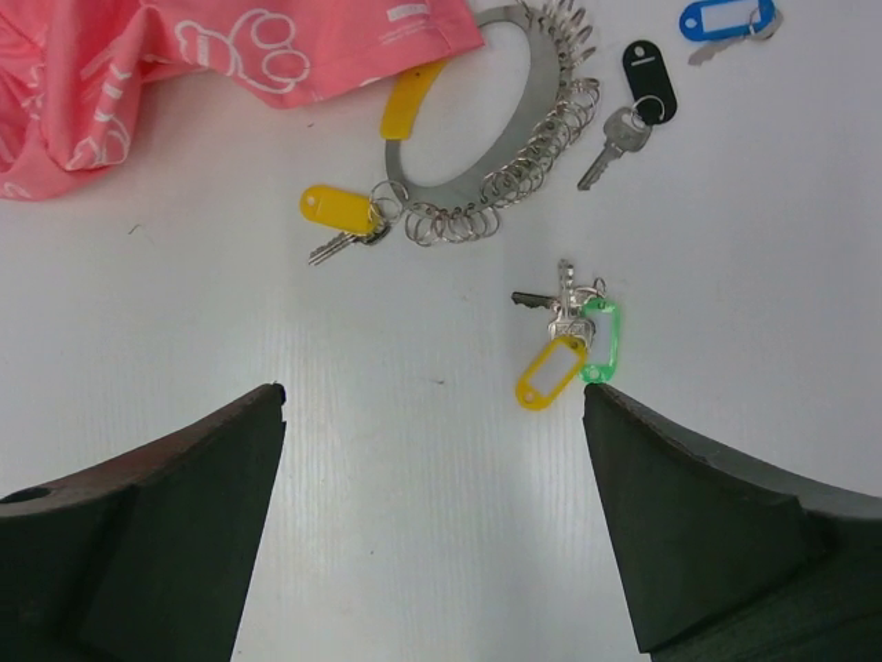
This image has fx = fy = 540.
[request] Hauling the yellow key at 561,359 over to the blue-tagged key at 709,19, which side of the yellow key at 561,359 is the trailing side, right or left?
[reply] left
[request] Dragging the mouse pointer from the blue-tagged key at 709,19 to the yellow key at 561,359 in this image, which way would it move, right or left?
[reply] left
